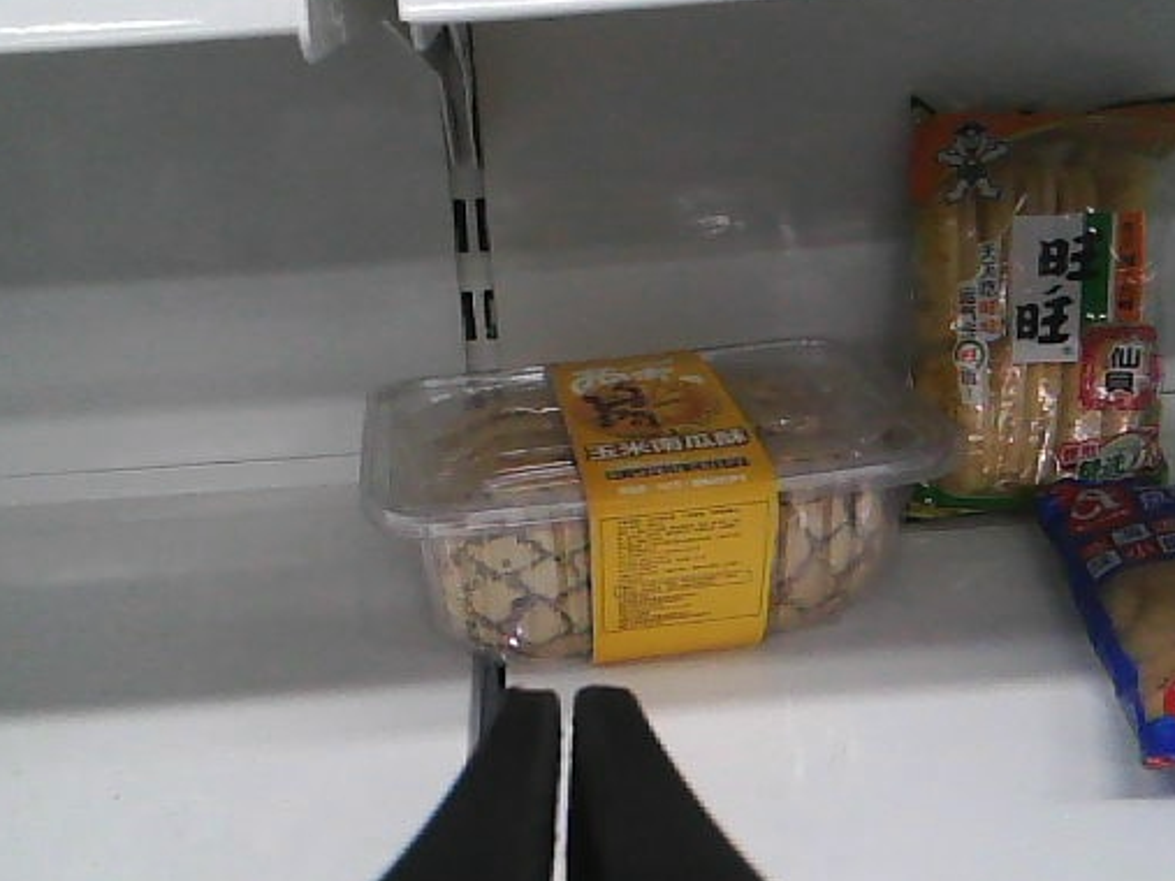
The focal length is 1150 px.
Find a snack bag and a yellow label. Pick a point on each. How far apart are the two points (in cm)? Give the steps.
Snack bag: at (1034, 279), depth ≈ 60.5 cm
Yellow label: at (677, 474), depth ≈ 47.1 cm
Difference across the image ≈ 22.3 cm
Depth difference = 60.5 − 47.1 = 13.4 cm
Straight-line distance = √(difference across the image² + depth difference²) = √(22.3² + 13.4²) = 26.0 cm
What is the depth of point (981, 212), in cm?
60.6
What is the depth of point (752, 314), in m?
0.668
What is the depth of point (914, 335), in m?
0.644
